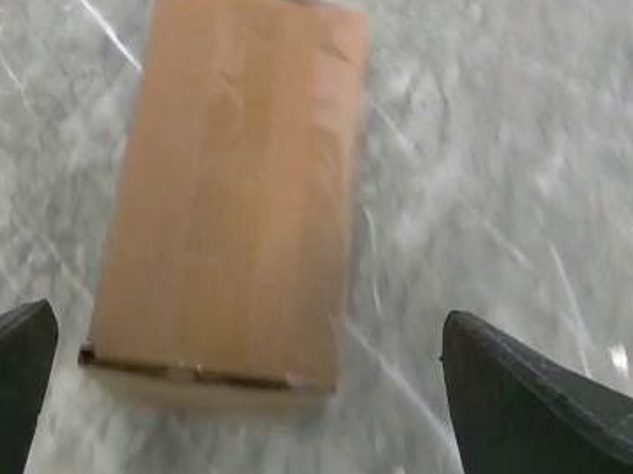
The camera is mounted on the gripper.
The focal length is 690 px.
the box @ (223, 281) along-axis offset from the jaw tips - 0.8 inches
